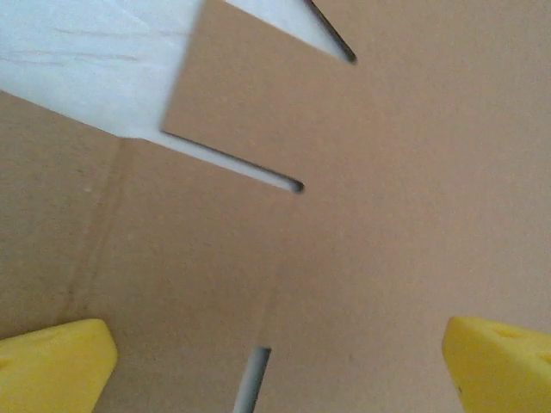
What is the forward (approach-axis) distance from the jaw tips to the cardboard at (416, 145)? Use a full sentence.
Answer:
The fingertips would draw level with the cardboard at (416, 145) after a forward move of 6.3 cm.
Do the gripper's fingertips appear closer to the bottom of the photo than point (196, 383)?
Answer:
No.
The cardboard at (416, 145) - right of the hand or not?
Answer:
yes
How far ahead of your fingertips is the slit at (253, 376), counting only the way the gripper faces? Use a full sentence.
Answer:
Moving straight along its axis, the tool tip reaches the level of the slit at (253, 376) after 0.7 cm.
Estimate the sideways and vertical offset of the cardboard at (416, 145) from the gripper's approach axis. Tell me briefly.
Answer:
The gripper should go 5.7 cm right and 3.6 cm up.
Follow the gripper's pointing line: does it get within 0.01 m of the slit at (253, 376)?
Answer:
no
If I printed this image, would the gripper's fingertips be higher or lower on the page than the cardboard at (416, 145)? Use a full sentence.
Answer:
The gripper's fingertips are lower in the image.
